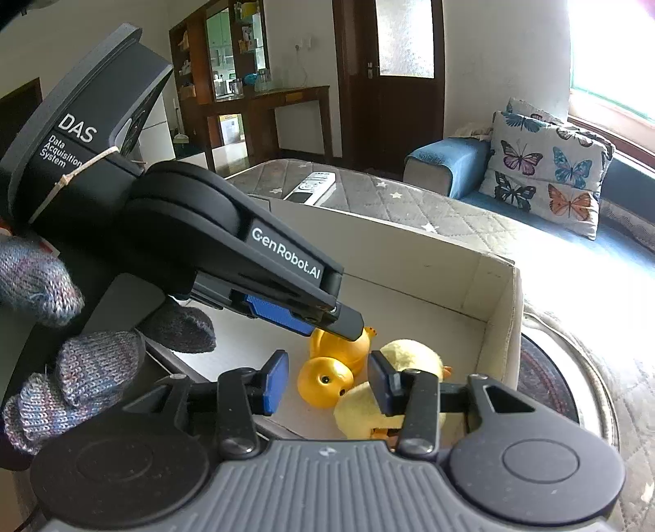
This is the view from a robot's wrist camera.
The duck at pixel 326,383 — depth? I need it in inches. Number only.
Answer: 7.0
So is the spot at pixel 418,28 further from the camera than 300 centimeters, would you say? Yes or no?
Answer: No.
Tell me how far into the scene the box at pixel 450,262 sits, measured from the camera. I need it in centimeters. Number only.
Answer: 24.1
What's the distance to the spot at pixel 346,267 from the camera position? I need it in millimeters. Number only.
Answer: 306
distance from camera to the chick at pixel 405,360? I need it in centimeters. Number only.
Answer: 17.2
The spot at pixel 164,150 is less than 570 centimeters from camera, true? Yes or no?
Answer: Yes.
